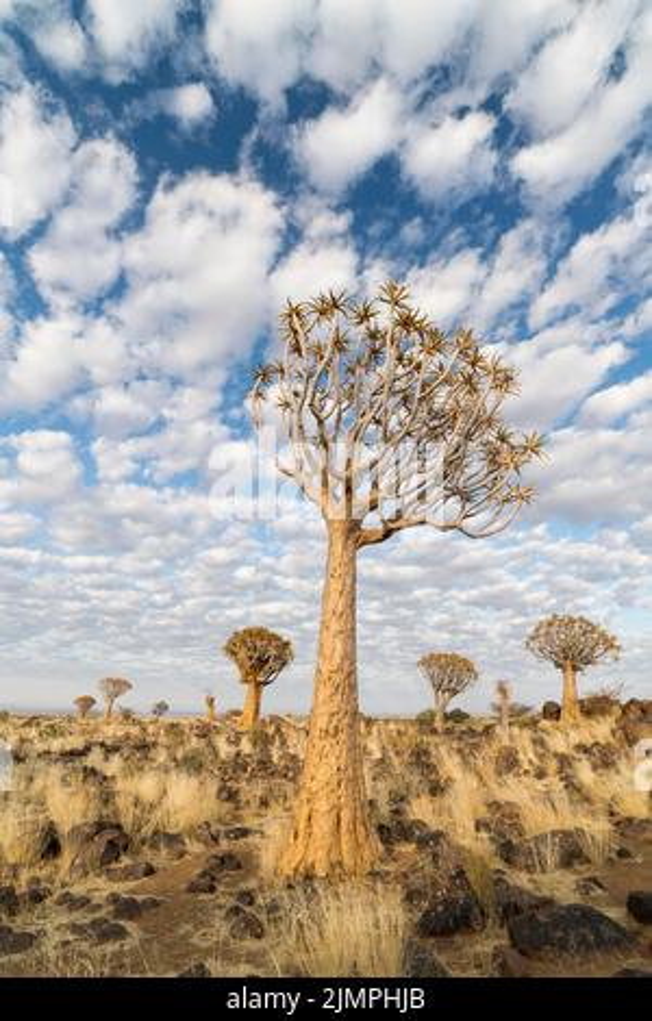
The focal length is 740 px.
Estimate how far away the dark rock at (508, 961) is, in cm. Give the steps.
Edge pixels: (491, 964), (528, 965)
Actual span ~ 23.2 cm
Apparent span = sqrt((528 - 491)**2 + (965 - 964)**2) = 37 px
Distance = focal length * actual span / apparent span = 740 * 23.2 / 37 = 464.0 cm
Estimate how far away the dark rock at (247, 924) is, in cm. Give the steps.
Edge pixels: (226, 922), (262, 922)
Actual span ~ 27.6 cm
Apparent span = 262 - 226 = 36 px
Distance = focal length * actual span / apparent span = 740 * 27.6 / 36 = 567.3 cm
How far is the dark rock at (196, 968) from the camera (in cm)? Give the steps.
Edge pixels: (177, 974), (212, 974)
Actual span ~ 22.1 cm
Apparent span = 212 - 177 = 35 px
Distance = focal length * actual span / apparent span = 740 * 22.1 / 35 = 467.3 cm
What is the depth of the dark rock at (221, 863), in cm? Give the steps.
Edge pixels: (205, 867), (241, 863)
Actual span ~ 38.0 cm
Apparent span = sqrt((241 - 205)**2 + (867 - 863)**2) = 36 px
Distance = focal length * actual span / apparent span = 740 * 38.0 / 36 = 781.1 cm
